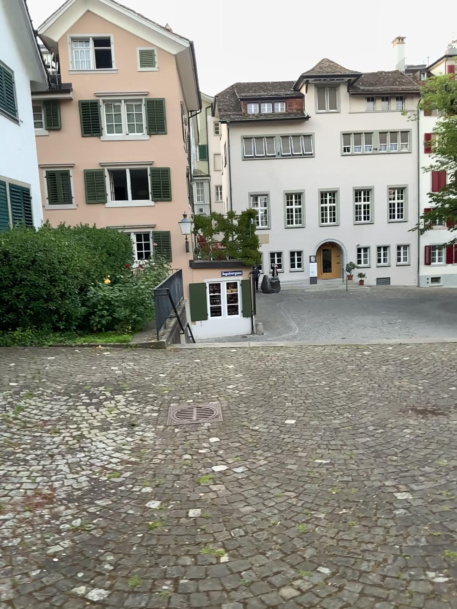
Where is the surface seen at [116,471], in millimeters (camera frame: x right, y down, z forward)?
(-870, 1298, 3908)

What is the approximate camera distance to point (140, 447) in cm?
441

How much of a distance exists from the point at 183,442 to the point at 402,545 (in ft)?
7.29

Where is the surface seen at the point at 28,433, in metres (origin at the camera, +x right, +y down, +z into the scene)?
(-1.85, 1.20, 4.68)

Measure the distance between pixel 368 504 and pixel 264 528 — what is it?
731 mm

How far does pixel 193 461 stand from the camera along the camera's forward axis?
409cm

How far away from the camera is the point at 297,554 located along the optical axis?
270 centimetres

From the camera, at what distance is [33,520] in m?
3.14

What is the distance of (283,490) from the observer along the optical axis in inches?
138

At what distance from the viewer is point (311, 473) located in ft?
12.4

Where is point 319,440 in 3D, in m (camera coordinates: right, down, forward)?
(0.79, 1.21, 4.47)

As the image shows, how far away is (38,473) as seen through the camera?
3.87 metres

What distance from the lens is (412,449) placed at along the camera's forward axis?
4137mm

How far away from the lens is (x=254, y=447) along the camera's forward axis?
14.4 feet
